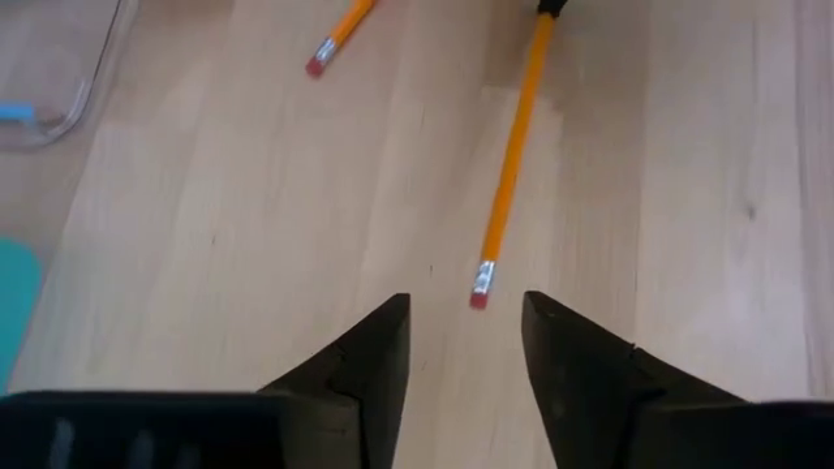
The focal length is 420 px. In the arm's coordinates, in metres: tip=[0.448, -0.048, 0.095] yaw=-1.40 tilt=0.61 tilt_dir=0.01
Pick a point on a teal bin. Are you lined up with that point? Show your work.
Teal bin: at (18, 261)
Where the gripper would land, going straight down: (420, 328)
Error right in the image ~ -0.175 m
Error up in the image ~ 0.026 m
Image right, in the arm's axes = (cos(yaw), sin(yaw)) = (cos(-1.40), sin(-1.40)) = (0.170, -0.985)
Image up, in the arm's axes = (-sin(yaw), cos(yaw)) = (0.985, 0.170)
Move = error right * image right + error up * image up = -0.175 * (0.170, -0.985) + 0.026 * (0.985, 0.170) = (-0.004, 0.177) m
Target = tip + move = (0.448, -0.048) + (-0.004, 0.177) = (0.444, 0.129) m
Distance to move = sqrt((-0.004)**2 + 0.177**2) = 0.177 m
Lined up (within 0.02 m)? 0.177 >= 0.02, so no
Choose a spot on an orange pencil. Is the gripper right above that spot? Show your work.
Orange pencil: at (343, 30)
Where the gripper would land, going straight down: (420, 328)
Error right in the image ~ -0.044 m
Error up in the image ~ 0.158 m
Image right, in the arm's axes = (cos(yaw), sin(yaw)) = (cos(-1.40), sin(-1.40)) = (0.170, -0.985)
Image up, in the arm's axes = (-sin(yaw), cos(yaw)) = (0.985, 0.170)
Move = error right * image right + error up * image up = -0.044 * (0.170, -0.985) + 0.158 * (0.985, 0.170) = (0.148, 0.070) m
Target = tip + move = (0.448, -0.048) + (0.148, 0.070) = (0.596, 0.022) m
Distance to move = sqrt(0.148**2 + 0.070**2) = 0.164 m
Lined up (within 0.02 m)? 0.164 >= 0.02, so no
